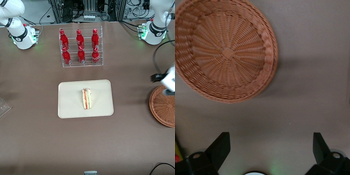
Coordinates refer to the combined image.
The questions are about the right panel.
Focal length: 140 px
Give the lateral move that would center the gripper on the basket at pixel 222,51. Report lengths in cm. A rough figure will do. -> The lateral shift required before the jaws line up with the basket at pixel 222,51 is 17 centimetres to the left.
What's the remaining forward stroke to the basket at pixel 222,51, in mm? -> Projected onto the approach axis, the distance from the fingertips to the basket at pixel 222,51 comes to 283 millimetres.
